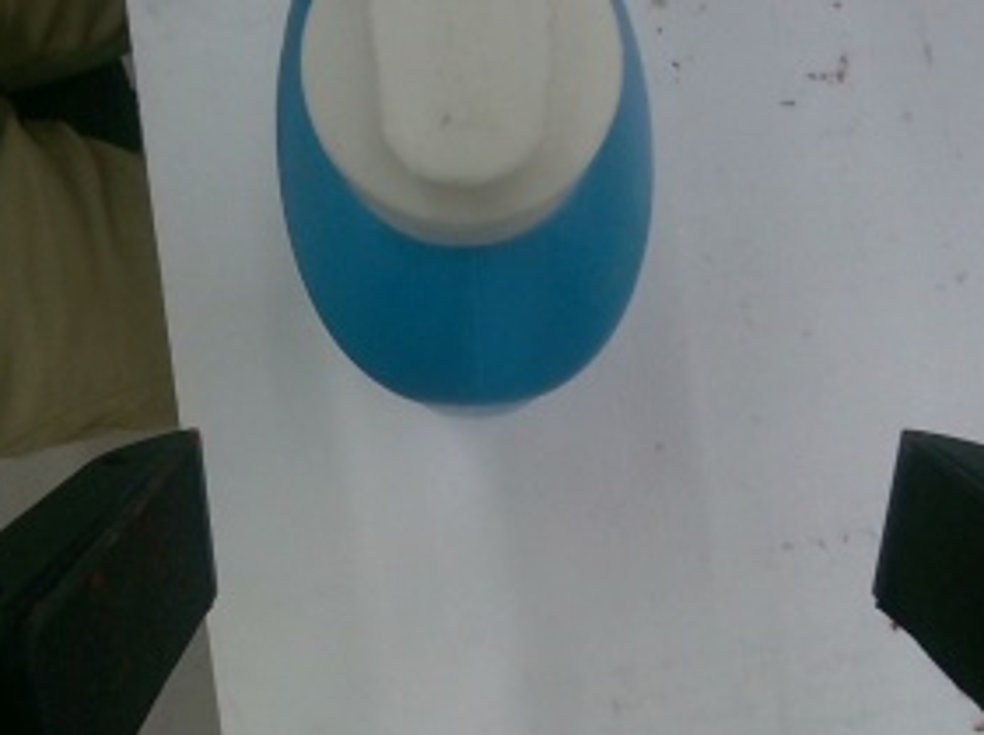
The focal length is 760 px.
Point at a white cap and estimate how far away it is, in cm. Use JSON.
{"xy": [460, 89], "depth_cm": 6.6}
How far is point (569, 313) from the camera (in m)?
0.099
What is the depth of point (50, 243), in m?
0.379
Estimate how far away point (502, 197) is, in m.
0.073
